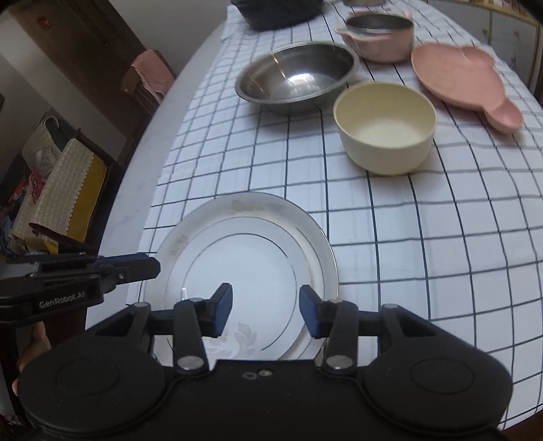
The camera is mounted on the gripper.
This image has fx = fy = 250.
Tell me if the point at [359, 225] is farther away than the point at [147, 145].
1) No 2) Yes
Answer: 1
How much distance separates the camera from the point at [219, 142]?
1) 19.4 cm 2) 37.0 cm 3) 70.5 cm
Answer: 2
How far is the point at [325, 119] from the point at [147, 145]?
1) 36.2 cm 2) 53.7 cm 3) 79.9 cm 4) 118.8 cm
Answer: 1
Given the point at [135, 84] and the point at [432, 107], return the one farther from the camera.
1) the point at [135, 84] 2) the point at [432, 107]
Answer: 1
